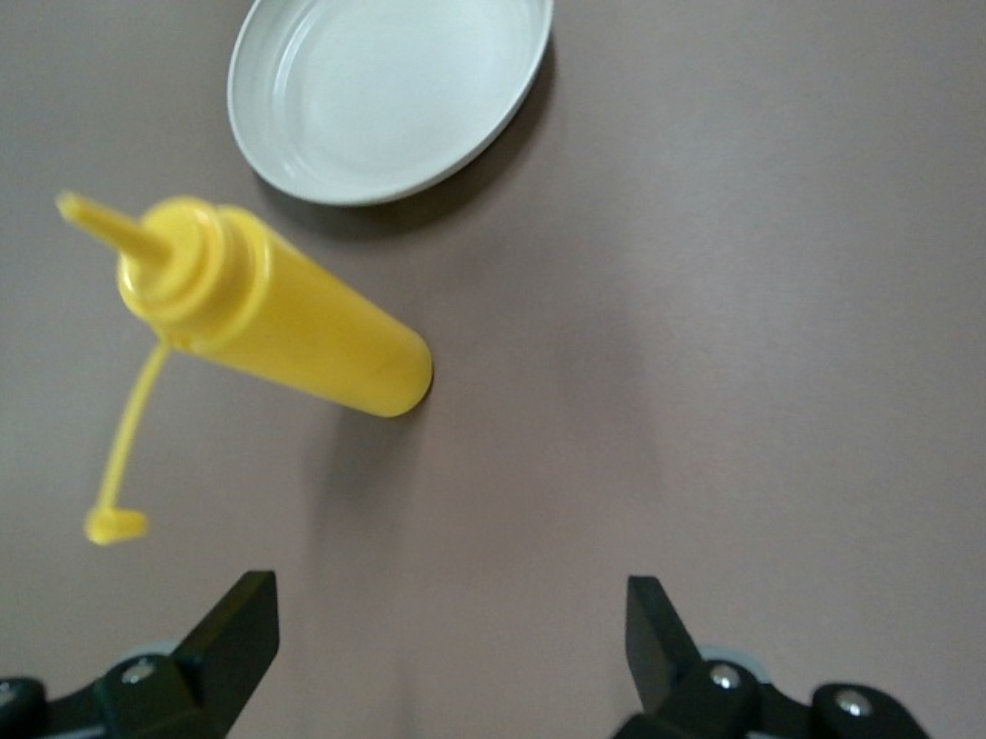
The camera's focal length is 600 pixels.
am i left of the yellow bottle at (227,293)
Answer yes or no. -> no
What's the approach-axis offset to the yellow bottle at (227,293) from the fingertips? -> Around 1.7cm forward.
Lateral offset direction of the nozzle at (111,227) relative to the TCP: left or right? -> Easy: left.
